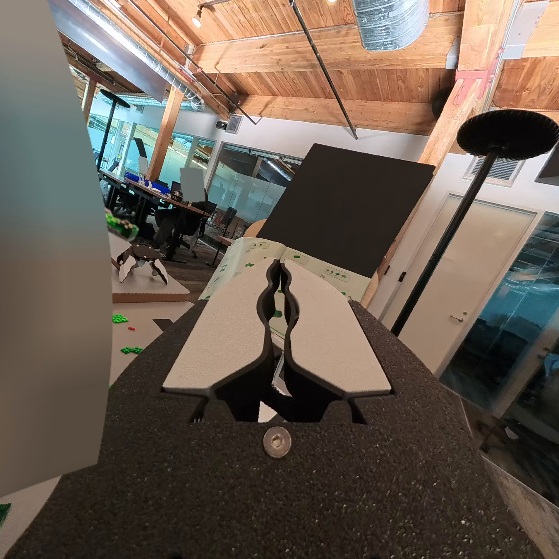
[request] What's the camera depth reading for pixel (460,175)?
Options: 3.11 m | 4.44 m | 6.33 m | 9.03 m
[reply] 3.11 m
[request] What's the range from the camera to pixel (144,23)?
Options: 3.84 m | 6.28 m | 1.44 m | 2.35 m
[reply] 3.84 m
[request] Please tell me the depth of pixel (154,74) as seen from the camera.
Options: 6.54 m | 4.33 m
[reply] 4.33 m
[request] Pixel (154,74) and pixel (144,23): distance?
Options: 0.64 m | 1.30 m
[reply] 0.64 m
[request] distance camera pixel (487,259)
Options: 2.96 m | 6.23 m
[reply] 2.96 m
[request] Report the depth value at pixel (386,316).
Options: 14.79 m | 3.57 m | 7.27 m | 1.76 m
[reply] 3.57 m
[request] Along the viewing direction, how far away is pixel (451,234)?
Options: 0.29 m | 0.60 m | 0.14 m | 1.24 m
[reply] 1.24 m
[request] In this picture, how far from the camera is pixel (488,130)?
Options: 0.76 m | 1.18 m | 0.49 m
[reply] 1.18 m
